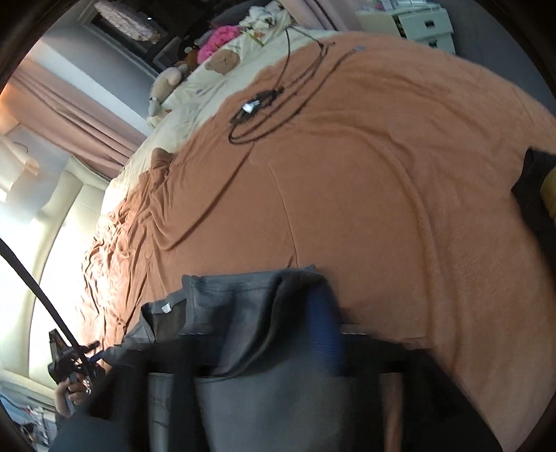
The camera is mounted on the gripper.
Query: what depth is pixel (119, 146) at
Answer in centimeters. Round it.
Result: 115 centimeters.
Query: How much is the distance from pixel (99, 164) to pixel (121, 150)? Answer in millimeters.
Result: 201 millimeters.
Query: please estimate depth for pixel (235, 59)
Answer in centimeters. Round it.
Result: 91 centimeters.
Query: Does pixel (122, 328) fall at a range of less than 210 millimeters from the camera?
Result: No.
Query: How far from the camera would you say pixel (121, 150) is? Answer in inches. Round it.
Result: 46 inches.
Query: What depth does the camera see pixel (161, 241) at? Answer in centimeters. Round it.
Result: 41 centimeters.
